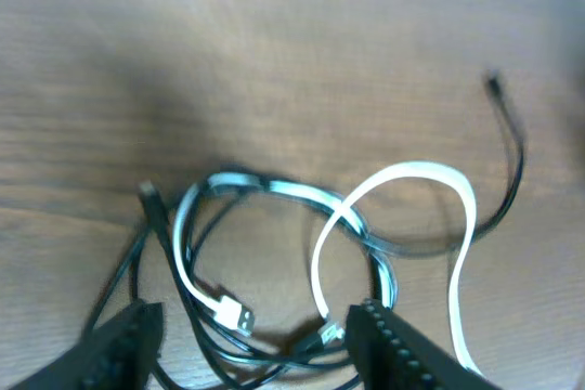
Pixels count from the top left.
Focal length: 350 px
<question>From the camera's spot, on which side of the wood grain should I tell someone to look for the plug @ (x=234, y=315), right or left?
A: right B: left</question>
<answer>A</answer>
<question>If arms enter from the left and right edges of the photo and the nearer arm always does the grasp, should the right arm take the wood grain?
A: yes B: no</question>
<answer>B</answer>
